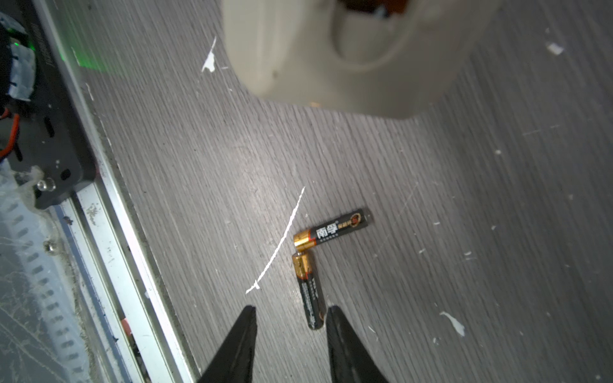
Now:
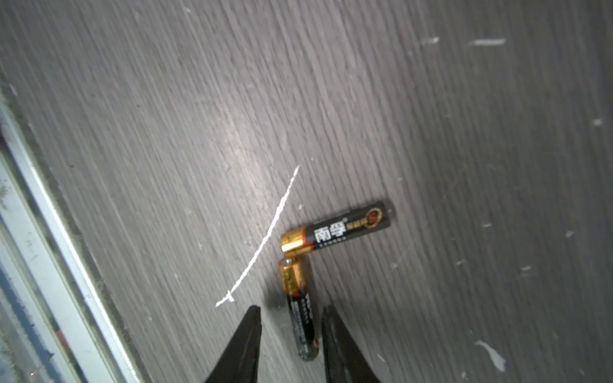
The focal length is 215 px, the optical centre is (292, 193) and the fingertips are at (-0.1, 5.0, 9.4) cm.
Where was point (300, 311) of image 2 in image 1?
[308, 290]
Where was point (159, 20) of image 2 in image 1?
[211, 96]
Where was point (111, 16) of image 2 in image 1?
[180, 94]
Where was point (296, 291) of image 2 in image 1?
[305, 275]
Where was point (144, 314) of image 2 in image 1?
[191, 302]
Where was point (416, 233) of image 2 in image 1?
[388, 231]
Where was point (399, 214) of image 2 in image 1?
[375, 218]
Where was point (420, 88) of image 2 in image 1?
[381, 134]
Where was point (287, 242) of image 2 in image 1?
[298, 240]
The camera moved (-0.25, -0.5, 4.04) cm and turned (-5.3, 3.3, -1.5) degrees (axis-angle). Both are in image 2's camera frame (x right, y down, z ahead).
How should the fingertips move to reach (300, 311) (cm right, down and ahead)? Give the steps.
Match in image 1: (308, 290)
Lens distortion: small
Without the rotation = (308, 290) rotated by (5.3, -3.3, 1.5) degrees = (293, 267)
Shift in y = 267 - 311 = -44 px
Pixels from centre = 267 - 193 = 74 px
Depth = (focal length * move down - pixels from centre * move ahead) / shift = (215 * (-0.5) - 74 * 4.04) / (-44) = (-107.5 - 298.96) / (-44) = -406.46 / (-44) = 9.2 cm
Right of the camera ~ 0.3 cm
Down from the camera ~ 4.8 cm
Offset = (right, down, depth) - fingertips = (0.3, 4.8, 9.2) - (-0.1, 5.0, 9.4) = (0.4, -0.2, -0.2) cm
Would closing now pinch that exact spot? yes
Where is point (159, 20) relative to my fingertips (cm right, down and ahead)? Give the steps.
Match in image 1: (211, 96)
Lens distortion: small
Without the rotation = (211, 96) rotated by (5.3, -3.3, 1.5) degrees = (195, 66)
Shift in y = 66 - 20 = 46 px
Pixels from centre = 66 - 193 = -127 px
Depth = (focal length * move down - pixels from centre * move ahead) / shift = (215 * (-0.5) - (-127) * 4.04) / 46 = (-107.5 - (-513.08)) / 46 = 405.58 / 46 = 8.8 cm
Right of the camera ~ -5.4 cm
Down from the camera ~ -6.7 cm
Offset = (right, down, depth) - fingertips = (-5.4, -6.7, 8.8) - (-0.1, 5.0, 9.4) = (-5.3, -11.7, -0.6) cm
Would closing now pinch that exact spot? no
